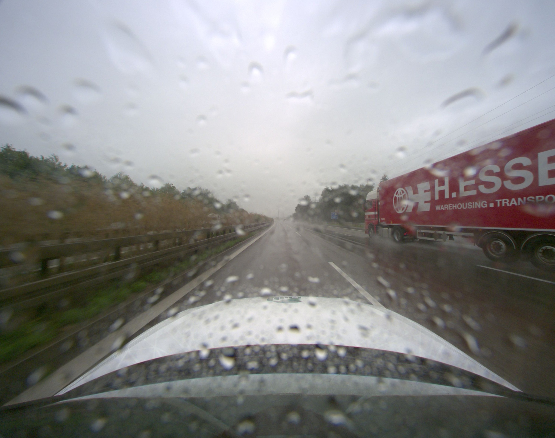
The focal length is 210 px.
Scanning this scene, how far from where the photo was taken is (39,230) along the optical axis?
339cm

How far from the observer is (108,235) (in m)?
4.89

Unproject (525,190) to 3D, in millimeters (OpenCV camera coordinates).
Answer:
(7059, -785, 6011)

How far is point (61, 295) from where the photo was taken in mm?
2974

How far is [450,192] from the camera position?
867 cm

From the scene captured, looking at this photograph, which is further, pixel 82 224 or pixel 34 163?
pixel 34 163

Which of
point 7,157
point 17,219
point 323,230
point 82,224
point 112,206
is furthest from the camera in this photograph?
point 323,230

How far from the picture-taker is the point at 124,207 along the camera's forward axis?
5581mm

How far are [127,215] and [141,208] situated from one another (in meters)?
0.52

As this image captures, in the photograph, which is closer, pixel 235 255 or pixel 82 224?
pixel 82 224

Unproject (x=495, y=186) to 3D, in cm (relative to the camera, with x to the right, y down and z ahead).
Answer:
(706, -102, 685)

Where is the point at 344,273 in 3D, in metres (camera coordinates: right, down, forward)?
(1.73, 1.52, 5.71)

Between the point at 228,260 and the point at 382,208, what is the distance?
11475 mm

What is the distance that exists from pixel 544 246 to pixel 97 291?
1082cm

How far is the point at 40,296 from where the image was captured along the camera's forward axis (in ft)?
8.76

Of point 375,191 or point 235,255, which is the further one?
point 375,191

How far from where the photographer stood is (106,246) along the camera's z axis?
388cm

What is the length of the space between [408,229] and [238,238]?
10.2 m

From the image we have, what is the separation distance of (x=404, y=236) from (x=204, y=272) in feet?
35.2

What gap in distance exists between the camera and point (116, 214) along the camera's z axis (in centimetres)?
480

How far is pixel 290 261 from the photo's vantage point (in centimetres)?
741

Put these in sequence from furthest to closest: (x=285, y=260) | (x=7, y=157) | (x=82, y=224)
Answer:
(x=7, y=157) > (x=285, y=260) > (x=82, y=224)

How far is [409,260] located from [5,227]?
556 inches
